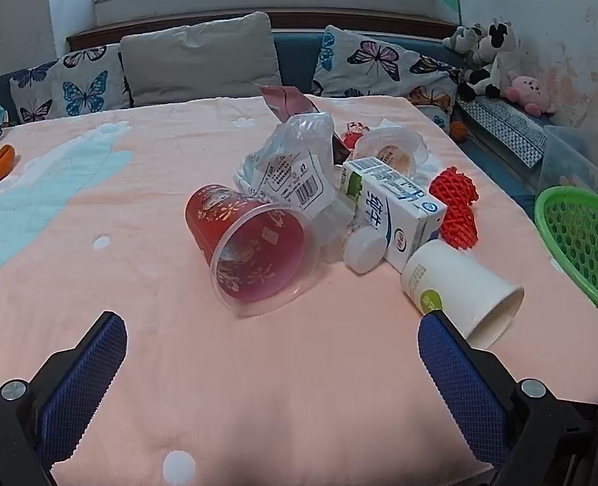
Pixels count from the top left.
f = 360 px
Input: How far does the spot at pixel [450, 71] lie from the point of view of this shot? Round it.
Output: 131 cm
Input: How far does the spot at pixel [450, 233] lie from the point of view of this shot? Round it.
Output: 36 cm
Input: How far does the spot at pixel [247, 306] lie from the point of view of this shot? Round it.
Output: 29 cm
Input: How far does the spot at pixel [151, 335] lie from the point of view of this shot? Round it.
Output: 26 cm
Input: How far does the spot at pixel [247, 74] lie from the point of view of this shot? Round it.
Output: 122 cm
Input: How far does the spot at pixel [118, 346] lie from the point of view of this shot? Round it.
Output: 10 cm
